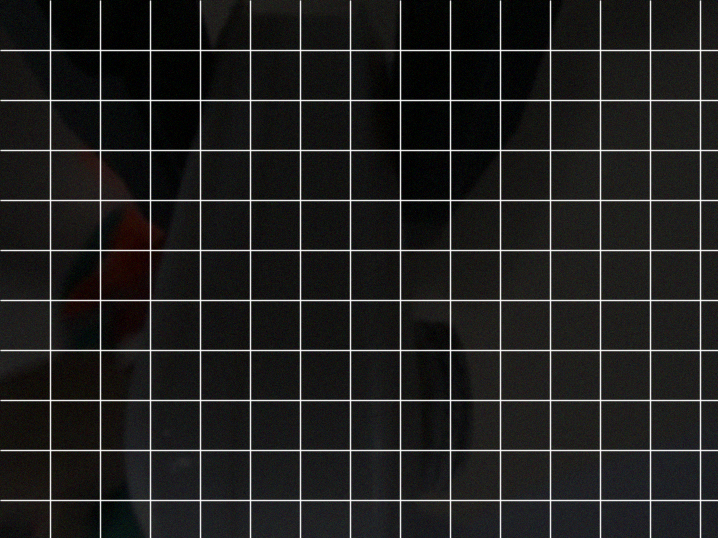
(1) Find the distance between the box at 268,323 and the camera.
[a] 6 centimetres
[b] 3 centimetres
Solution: [a]
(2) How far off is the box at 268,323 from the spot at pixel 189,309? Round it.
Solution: 1 centimetre
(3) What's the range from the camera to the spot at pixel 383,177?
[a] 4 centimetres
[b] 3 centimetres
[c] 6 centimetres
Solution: [c]
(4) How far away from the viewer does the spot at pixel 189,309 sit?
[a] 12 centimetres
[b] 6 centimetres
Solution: [b]
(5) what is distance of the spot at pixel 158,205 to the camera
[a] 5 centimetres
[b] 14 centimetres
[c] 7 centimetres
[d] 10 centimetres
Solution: [c]
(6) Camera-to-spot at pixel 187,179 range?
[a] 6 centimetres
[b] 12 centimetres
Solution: [a]
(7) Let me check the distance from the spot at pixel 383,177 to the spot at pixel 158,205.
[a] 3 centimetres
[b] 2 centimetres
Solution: [a]
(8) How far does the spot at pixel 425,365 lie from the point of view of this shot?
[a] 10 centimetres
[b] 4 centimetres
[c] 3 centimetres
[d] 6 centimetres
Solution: [d]
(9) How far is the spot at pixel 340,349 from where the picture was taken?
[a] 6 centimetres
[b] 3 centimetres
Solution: [a]
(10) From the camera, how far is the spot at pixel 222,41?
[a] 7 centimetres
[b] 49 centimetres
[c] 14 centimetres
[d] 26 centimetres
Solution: [a]
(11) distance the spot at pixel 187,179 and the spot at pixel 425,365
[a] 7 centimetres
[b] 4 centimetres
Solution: [b]
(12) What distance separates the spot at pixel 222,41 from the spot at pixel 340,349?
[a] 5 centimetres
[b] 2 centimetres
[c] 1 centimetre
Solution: [a]
